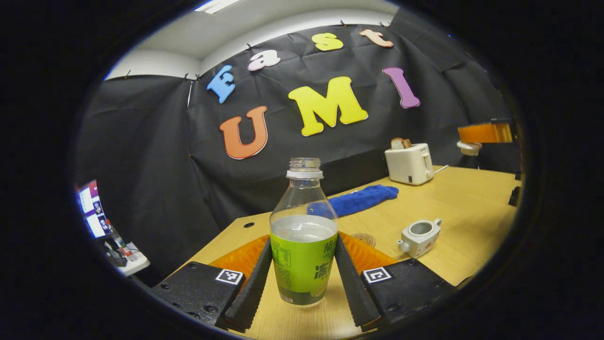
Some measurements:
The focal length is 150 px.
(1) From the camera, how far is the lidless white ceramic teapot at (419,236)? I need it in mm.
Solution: approximately 148 millimetres
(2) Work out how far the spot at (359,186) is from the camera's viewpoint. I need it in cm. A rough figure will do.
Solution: approximately 67 centimetres
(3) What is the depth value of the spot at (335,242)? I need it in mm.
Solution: approximately 111 millimetres
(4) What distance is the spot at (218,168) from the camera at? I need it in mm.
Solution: approximately 688 millimetres
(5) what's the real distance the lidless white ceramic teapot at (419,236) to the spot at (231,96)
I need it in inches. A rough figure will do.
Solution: approximately 39 inches
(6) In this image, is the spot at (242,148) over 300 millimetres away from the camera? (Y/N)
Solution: Y
